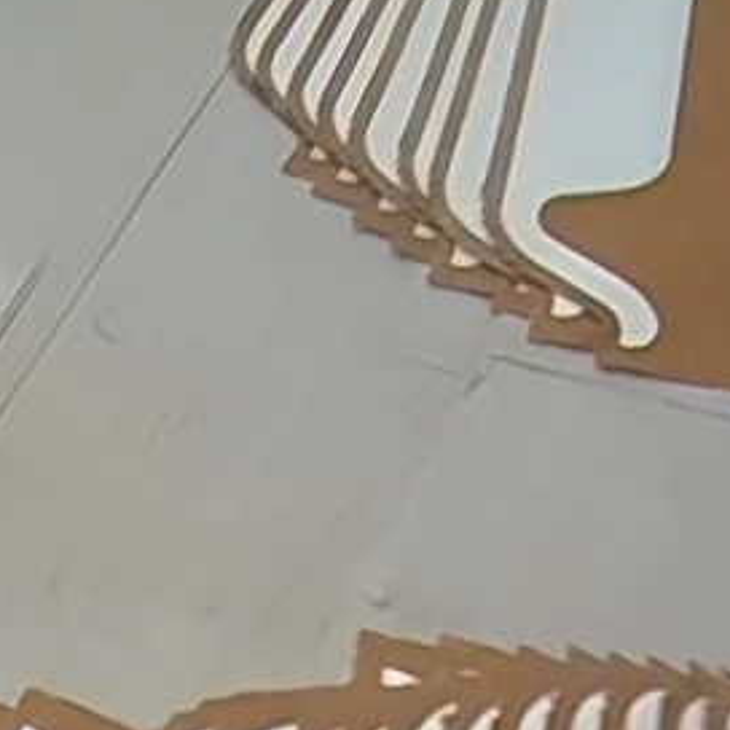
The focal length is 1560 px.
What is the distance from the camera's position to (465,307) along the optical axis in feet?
2.226

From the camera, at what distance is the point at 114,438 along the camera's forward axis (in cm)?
62.9

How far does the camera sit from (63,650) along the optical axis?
57.7cm

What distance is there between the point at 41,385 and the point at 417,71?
0.247m

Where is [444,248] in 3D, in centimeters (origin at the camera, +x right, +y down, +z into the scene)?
(3.5, -5.1, 69.6)

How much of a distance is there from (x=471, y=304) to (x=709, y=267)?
104 millimetres

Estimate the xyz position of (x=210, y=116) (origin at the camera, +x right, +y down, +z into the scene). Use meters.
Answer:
(-0.077, -0.123, 0.773)

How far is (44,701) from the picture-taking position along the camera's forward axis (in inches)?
21.84

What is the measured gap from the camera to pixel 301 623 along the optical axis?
1.889 ft

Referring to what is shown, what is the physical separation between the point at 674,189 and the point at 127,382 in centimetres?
26.0

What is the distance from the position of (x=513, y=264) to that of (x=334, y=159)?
105 millimetres

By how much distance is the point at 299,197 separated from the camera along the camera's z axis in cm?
72.8

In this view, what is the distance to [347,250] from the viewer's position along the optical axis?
0.705 metres

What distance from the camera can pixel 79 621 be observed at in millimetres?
582

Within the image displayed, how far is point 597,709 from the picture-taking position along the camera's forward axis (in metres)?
0.426

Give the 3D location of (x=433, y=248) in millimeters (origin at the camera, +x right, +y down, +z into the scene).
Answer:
(30, -52, 697)
